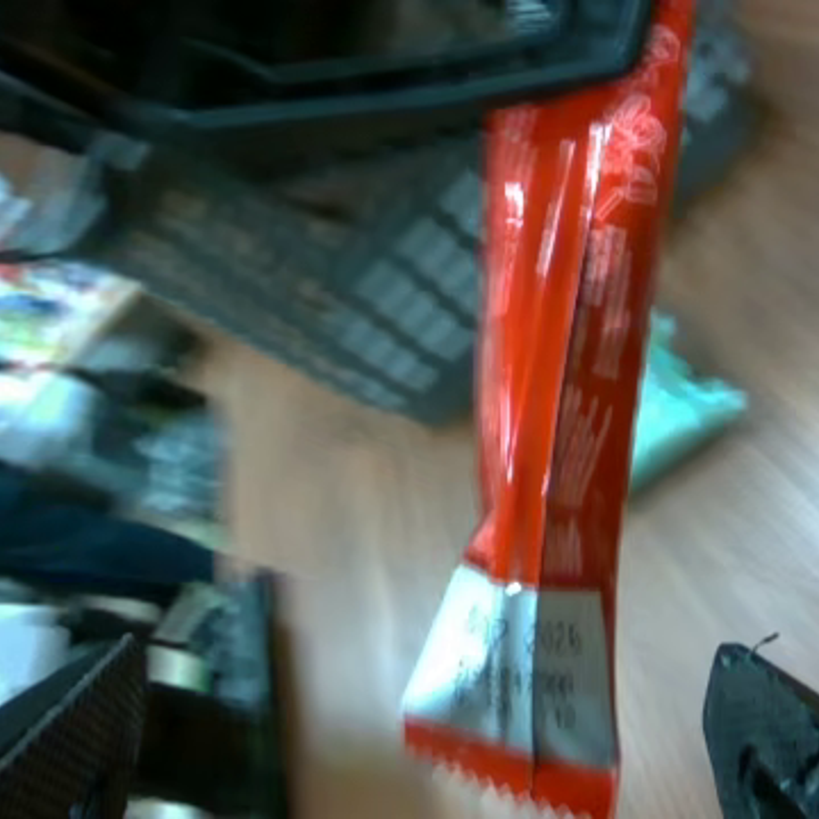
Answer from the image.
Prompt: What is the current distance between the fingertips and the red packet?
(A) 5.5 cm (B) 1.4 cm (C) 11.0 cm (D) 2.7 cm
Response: D

